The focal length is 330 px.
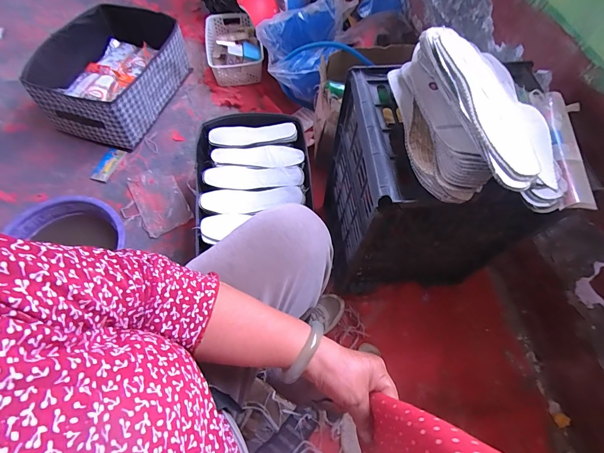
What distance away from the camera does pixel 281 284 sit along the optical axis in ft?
1.390

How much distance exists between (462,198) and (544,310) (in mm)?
541

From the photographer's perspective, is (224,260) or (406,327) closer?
(224,260)

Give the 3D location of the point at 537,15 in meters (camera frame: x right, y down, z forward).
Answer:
(0.471, -0.422, 0.667)

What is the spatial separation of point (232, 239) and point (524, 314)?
0.786 metres

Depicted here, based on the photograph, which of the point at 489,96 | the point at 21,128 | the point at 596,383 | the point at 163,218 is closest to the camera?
the point at 489,96

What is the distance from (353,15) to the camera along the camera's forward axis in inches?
44.88

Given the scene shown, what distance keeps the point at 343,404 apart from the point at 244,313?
0.466 ft

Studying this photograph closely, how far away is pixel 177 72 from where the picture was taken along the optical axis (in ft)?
3.873

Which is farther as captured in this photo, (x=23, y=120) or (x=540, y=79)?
(x=23, y=120)

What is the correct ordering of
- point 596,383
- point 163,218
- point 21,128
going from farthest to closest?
point 21,128 → point 163,218 → point 596,383

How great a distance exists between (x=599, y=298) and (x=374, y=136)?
1.849 feet

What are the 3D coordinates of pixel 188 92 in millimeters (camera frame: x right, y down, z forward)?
(-410, -484, 1206)

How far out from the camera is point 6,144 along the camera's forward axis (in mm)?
1110

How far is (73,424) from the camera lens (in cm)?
19.6

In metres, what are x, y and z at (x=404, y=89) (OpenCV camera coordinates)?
(0.161, -0.215, 0.524)

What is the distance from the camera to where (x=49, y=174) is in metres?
1.037

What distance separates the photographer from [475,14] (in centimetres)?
83.3

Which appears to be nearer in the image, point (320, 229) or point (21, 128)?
point (320, 229)

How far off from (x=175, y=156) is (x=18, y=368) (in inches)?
38.63

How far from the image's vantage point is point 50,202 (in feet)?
2.873

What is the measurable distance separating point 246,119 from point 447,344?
77.1 centimetres

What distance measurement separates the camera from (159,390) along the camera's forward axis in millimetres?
252
